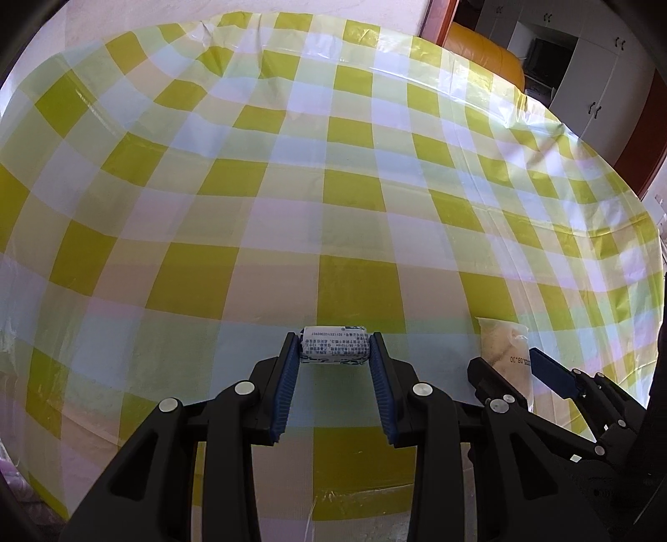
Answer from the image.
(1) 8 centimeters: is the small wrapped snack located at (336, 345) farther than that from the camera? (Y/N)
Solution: Y.
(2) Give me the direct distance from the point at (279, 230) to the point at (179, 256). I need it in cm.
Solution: approx 7.6 centimeters
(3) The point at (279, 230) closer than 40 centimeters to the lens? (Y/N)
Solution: Y.
